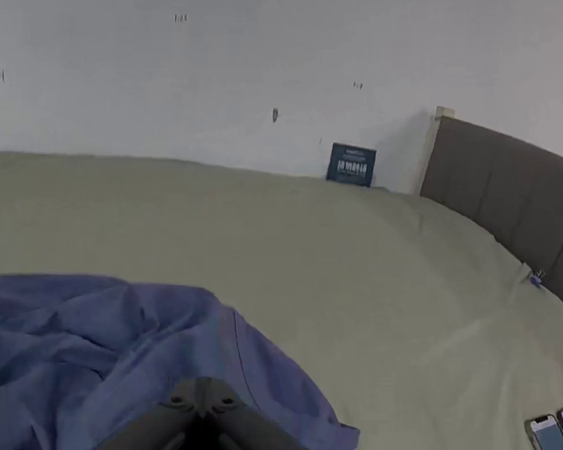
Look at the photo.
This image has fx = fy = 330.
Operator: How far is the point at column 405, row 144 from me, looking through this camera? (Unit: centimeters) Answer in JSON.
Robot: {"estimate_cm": 119.4}
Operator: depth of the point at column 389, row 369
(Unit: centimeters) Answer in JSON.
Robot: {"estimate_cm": 36.3}
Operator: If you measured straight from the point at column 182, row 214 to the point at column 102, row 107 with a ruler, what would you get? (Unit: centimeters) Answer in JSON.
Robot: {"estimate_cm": 57.9}
